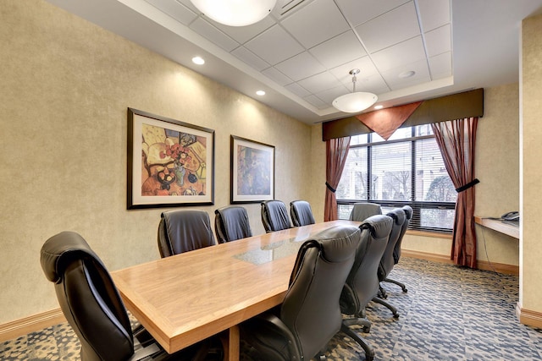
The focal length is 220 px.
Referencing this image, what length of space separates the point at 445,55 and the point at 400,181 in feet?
7.39

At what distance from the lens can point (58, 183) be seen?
205cm

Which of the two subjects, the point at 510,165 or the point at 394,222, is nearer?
the point at 394,222

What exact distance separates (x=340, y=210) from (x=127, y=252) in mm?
4190

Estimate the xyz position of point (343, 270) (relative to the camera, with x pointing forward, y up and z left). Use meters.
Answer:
(1.18, -0.47, -0.38)

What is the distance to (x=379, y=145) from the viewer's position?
15.5 feet

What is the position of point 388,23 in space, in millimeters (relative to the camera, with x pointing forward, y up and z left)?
(2336, 1637, -1219)

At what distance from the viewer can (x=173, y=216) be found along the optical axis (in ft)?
6.39

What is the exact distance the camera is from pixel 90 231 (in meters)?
2.22

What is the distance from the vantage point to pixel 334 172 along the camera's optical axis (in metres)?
5.16

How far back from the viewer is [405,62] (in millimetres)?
3053

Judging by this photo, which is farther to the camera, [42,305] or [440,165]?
[440,165]

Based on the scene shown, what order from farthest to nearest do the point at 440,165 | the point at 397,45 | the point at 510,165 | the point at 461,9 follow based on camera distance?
the point at 440,165 > the point at 510,165 > the point at 397,45 > the point at 461,9

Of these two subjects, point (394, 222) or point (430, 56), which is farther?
point (430, 56)

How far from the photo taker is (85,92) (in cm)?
221

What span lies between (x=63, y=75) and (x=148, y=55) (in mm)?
910

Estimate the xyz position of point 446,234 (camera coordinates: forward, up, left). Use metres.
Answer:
(3.87, -0.93, -3.02)

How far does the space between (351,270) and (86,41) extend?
318 cm

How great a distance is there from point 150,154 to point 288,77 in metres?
2.33

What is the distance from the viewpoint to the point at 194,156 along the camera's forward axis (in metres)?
3.11

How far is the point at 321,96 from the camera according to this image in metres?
4.22

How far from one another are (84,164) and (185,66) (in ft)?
5.72

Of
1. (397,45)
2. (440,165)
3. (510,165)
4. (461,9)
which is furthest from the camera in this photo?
(440,165)
